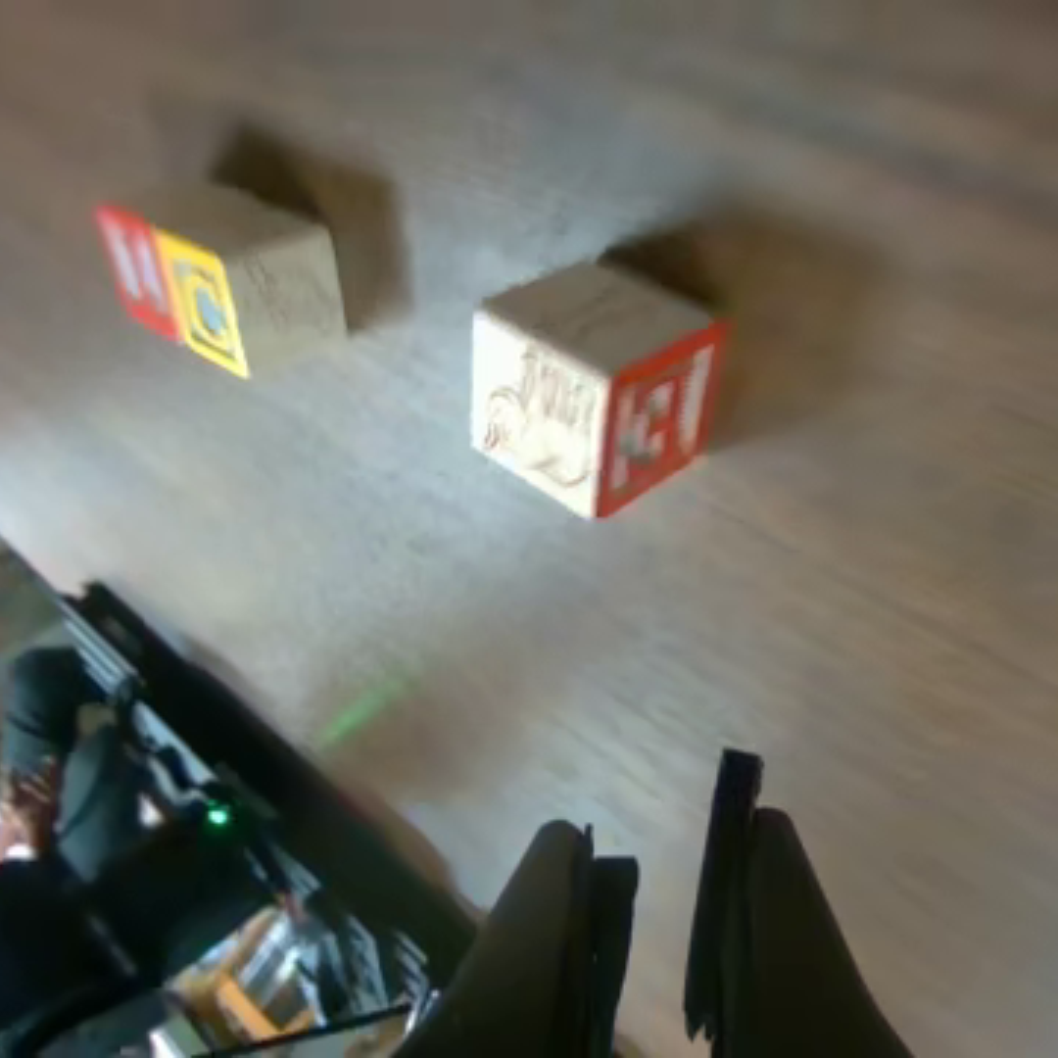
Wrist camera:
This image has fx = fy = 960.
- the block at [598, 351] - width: 1.8 in.
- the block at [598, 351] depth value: 5.9 in.
